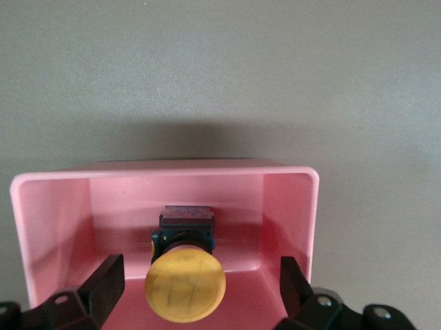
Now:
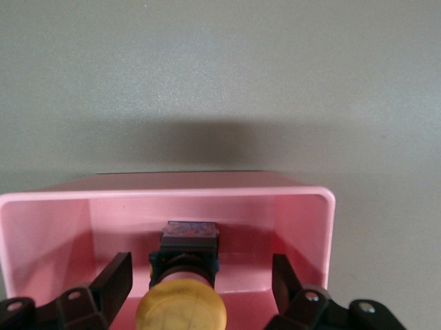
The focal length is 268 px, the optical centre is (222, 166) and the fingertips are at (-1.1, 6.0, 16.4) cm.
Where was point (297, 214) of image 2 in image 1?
[285, 195]
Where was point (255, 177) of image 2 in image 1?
[246, 161]
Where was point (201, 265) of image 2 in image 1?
[199, 240]
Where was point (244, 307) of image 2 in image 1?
[238, 284]
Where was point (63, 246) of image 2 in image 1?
[69, 230]
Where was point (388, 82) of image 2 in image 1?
[364, 79]
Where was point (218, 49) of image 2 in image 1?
[212, 45]
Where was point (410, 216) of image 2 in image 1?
[383, 200]
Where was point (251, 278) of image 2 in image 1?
[243, 258]
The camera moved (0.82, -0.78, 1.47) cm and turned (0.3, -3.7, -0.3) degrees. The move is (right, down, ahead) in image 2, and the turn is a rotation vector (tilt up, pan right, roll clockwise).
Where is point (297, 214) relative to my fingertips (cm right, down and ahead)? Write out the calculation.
In image 1: (285, 195)
Lens distortion: small
With the camera's turn undone = (285, 195) rotated by (-0.3, 3.7, 0.3) degrees = (303, 197)
Disparity in y = 197 - 214 = -17 px
Pixels from centre = 197 - 166 = 31 px
Depth = (focal length * move down - pixels from centre * move ahead) / disparity = (268 * (-0.78) - 31 * 1.47) / (-17) = (-209.04 - 45.57) / (-17) = -254.61 / (-17) = 15.0 cm
Right of the camera = (x - centre x) * depth / focal length = (297 - 222) * 15.0 / 268 = 4.2 cm
Down from the camera = (y - centre y) * depth / focal length = (214 - 166) * 15.0 / 268 = 2.7 cm
From the fingertips = (right, down, depth) - fingertips = (4.2, 2.7, 15.0) - (-1.1, 6.0, 16.4) = (5.3, -3.3, -1.4) cm
Between the fingers? no
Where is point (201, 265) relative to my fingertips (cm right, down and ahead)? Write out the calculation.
In image 1: (199, 240)
Lens distortion: small
With the camera's turn undone = (199, 240) rotated by (-0.3, 3.7, 0.3) degrees = (216, 241)
Disparity in y = 241 - 265 = -24 px
Pixels from centre = 241 - 166 = 75 px
Depth = (focal length * move down - pixels from centre * move ahead) / disparity = (268 * (-0.78) - 75 * 1.47) / (-24) = (-209.04 - 110.25) / (-24) = -319.29 / (-24) = 13.3 cm
Right of the camera = (x - centre x) * depth / focal length = (201 - 222) * 13.3 / 268 = -1.0 cm
Down from the camera = (y - centre y) * depth / focal length = (265 - 166) * 13.3 / 268 = 4.9 cm
From the fingertips = (right, down, depth) - fingertips = (-1.0, 4.9, 13.3) - (-1.1, 6.0, 16.4) = (0.1, -1.1, -3.1) cm
Between the fingers? maybe
